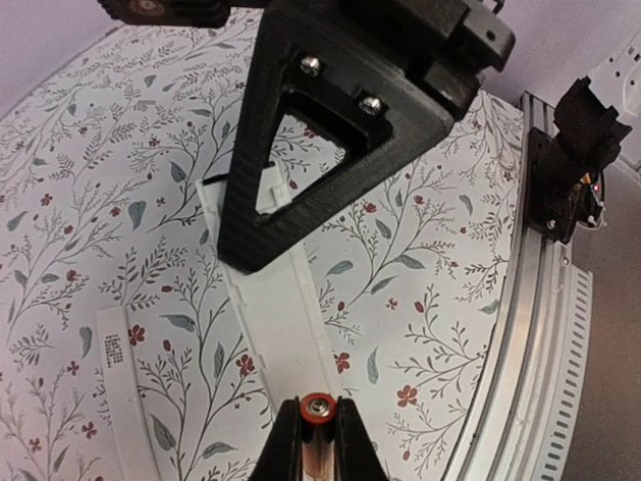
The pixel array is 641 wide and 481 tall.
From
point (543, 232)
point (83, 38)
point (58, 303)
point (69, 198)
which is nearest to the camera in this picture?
point (58, 303)

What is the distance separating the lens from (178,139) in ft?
1.178

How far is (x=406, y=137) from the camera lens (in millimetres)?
97

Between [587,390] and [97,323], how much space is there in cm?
47.8

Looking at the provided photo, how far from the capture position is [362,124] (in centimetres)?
10.6

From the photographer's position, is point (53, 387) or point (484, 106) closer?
point (53, 387)

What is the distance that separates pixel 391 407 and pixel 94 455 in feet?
0.802

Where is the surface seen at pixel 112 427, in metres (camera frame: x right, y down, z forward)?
(-0.163, 0.148, 0.214)

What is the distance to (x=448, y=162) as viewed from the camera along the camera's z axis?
388 mm

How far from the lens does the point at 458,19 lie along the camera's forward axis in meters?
0.075

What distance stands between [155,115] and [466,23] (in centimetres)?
39.6

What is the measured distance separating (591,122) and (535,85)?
28.3 centimetres

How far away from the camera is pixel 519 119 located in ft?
1.516

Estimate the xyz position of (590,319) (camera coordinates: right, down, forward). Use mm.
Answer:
(307, 91, 307)

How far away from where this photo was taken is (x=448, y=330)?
0.946 feet

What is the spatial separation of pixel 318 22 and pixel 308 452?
12.5 cm

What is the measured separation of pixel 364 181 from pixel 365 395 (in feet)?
0.682

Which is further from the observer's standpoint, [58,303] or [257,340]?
[58,303]

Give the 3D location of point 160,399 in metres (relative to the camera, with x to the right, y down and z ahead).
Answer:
(-0.124, 0.125, 0.232)

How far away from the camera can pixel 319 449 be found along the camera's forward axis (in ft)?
0.293

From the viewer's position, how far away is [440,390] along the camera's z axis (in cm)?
26.1

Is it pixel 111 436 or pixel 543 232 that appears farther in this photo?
pixel 543 232

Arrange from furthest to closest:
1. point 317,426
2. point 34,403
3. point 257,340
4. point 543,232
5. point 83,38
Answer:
point 83,38, point 543,232, point 34,403, point 257,340, point 317,426
